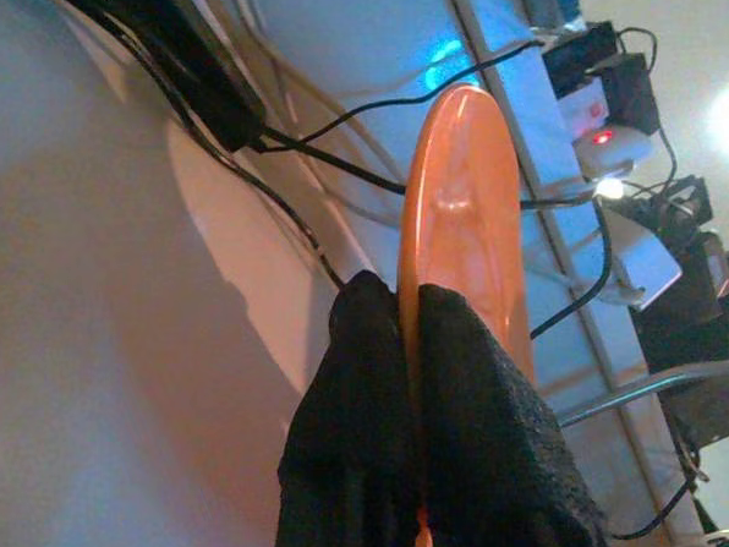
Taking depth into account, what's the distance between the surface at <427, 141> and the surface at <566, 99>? I get 41.2 cm.
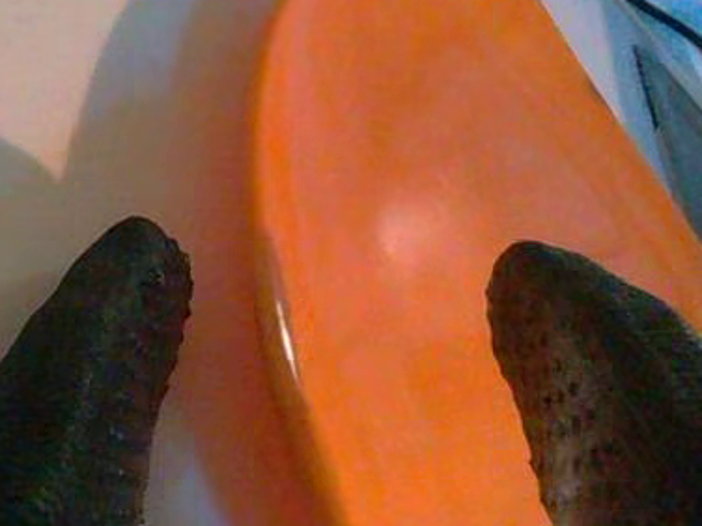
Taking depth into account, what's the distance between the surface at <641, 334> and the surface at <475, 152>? I get 13.0 cm.
